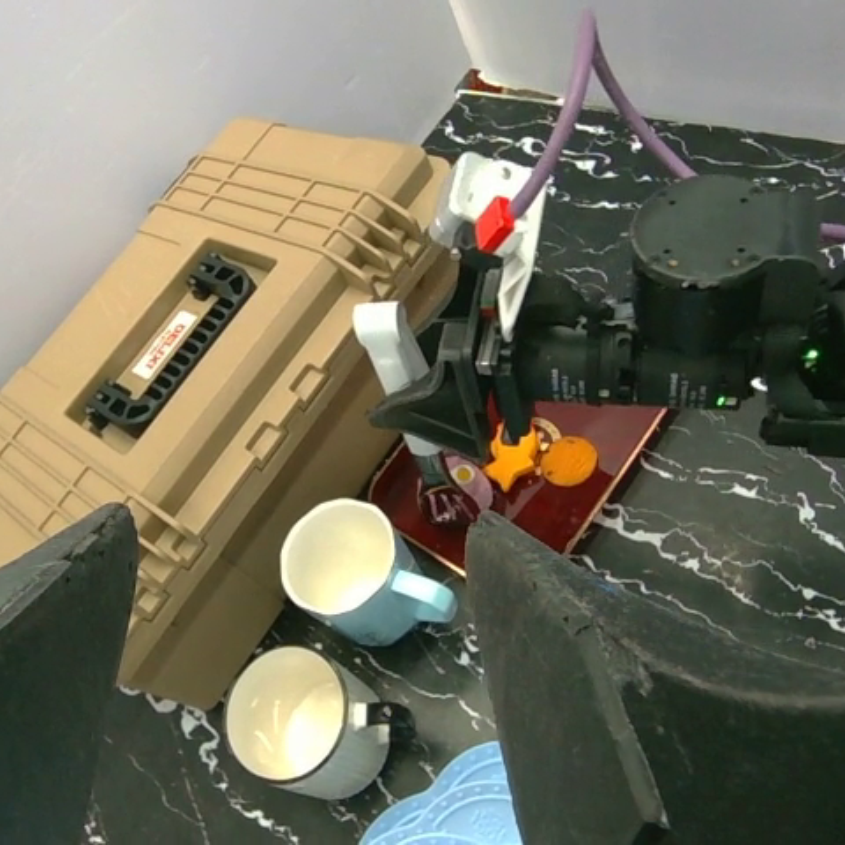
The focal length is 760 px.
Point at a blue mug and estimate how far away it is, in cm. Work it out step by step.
Pixel: (352, 576)
Edge pixels: (302, 517), (405, 633)
Size in the image = sqrt((405 - 302)^2 + (633 - 517)^2) = 155 px
True size ≈ 11.0 cm
Depth = focal length * true size / size in the image = 760 * 11.0 / 155 = 53.9 cm
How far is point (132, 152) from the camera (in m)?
0.664
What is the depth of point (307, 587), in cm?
50.8
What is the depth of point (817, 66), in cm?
63.5
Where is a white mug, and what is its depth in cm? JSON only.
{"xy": [310, 726], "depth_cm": 47.7}
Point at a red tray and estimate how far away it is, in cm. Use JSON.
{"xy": [555, 511], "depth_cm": 57.5}
